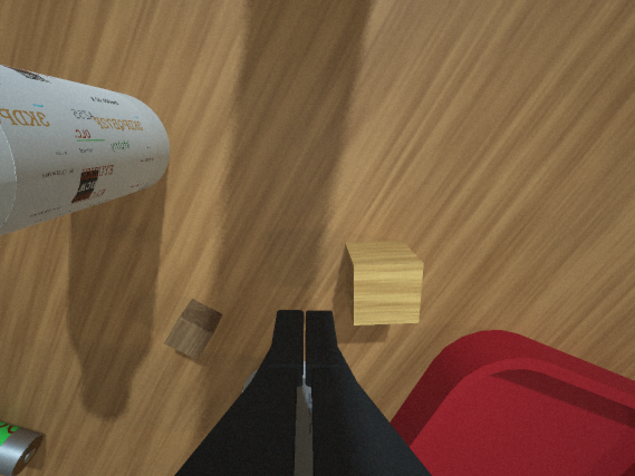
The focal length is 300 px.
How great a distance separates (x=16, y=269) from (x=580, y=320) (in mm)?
355

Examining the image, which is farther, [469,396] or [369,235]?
[469,396]

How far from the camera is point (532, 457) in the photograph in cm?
23.6

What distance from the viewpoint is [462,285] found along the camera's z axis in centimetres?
18.9

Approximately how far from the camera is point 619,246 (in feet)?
0.606

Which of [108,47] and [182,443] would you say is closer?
[108,47]

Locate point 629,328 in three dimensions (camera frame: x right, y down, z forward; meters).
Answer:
(0.202, 0.059, 0.204)

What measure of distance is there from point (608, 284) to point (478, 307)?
79 mm

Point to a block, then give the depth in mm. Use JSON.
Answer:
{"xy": [383, 282], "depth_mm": 149}

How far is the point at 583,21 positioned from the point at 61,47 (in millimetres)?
249

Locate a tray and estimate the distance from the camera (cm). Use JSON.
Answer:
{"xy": [532, 426], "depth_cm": 22.5}

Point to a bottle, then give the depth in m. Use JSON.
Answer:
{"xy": [40, 148], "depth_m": 0.078}

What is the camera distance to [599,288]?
7.61 inches

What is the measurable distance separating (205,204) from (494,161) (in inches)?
6.30

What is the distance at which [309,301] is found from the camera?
189 mm

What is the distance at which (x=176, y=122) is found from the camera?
152 mm

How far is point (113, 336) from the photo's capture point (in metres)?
0.192

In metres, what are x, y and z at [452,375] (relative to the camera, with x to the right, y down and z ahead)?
(0.082, 0.084, 0.187)

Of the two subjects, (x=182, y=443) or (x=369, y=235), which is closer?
(x=369, y=235)

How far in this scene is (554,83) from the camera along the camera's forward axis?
0.154m
